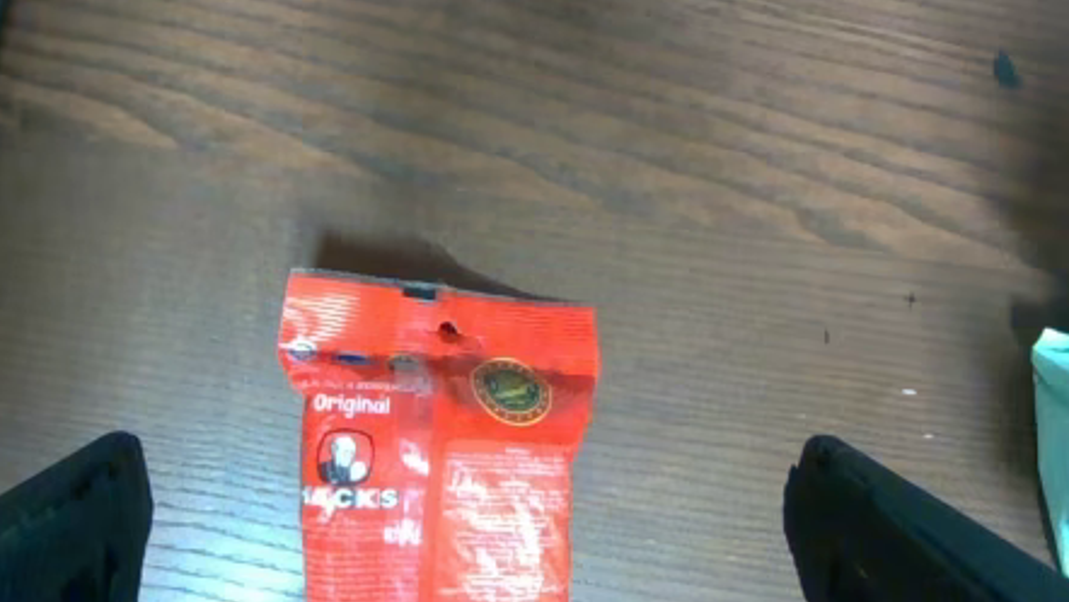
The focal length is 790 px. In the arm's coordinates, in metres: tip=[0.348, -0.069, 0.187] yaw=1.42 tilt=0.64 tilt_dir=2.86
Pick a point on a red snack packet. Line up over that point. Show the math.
Red snack packet: at (443, 378)
Spot straight below the gripper: (410, 395)
Offset right in the picture ≈ 0.010 m
Offset up in the picture ≈ 0.005 m
Picture right, in the arm's axes = (cos(yaw), sin(yaw)) = (cos(1.42), sin(1.42)) = (0.150, 0.989)
Picture up, in the arm's axes = (-sin(yaw), cos(yaw)) = (-0.989, 0.150)
Move = offset right × picture right + offset up × picture up = 0.010 × (0.150, 0.989) + 0.005 × (-0.989, 0.150) = (-0.003, 0.011) m
Goal = tip + move = (0.348, -0.069) + (-0.003, 0.011) = (0.345, -0.058) m
Distance to move = √((-0.003)² + 0.011²) = 0.011 m
Lined up before moving (within 0.02 m)? 0.011 < 0.02, so yes
